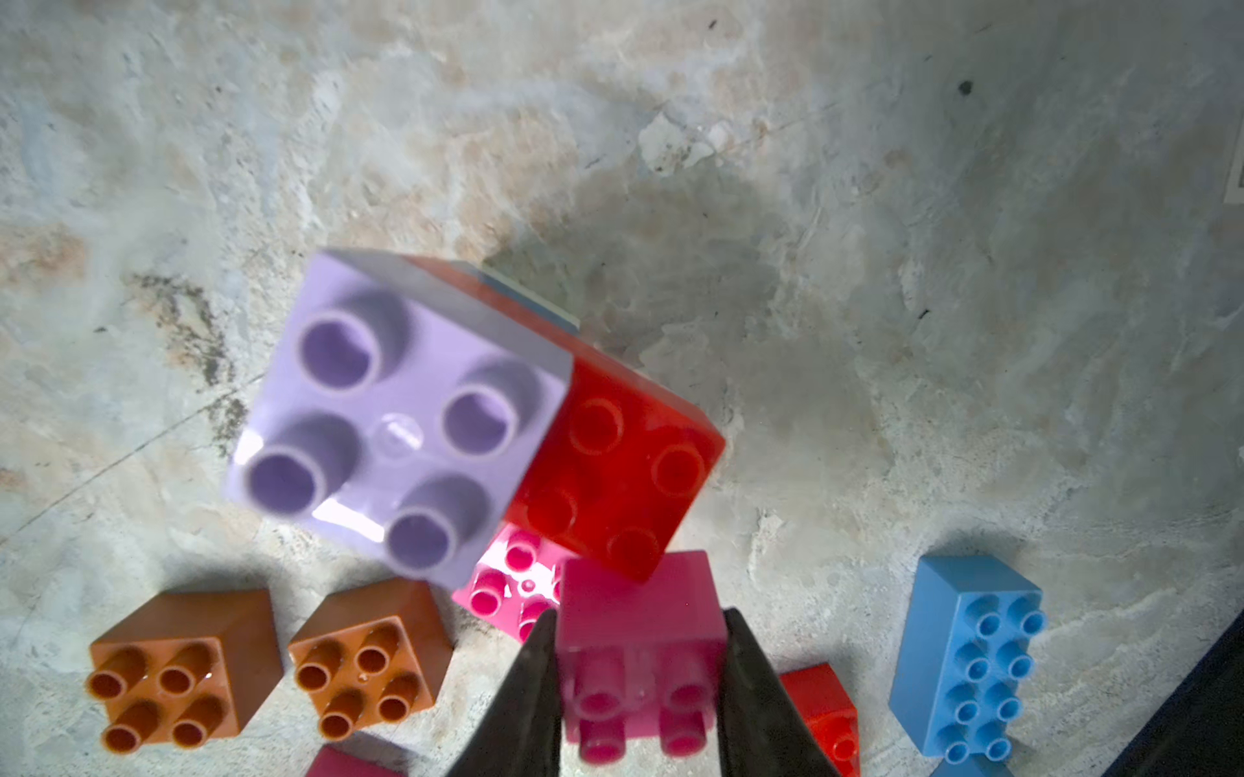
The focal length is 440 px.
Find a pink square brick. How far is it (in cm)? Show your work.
Position in the image: (641, 635)
Edges: (559, 663), (723, 653)
Size in the image = √((723 - 559)² + (663 - 653)²) = 164 px
Actual size ≈ 3.0 cm
Distance from the camera = focal length × actual size / size in the image = 440 × 3.0 / 164 = 8.0 cm
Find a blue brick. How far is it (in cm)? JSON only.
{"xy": [974, 616], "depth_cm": 14.1}
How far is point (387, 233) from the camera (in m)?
0.116
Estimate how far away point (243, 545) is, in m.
0.130
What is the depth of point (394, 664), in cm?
12.3
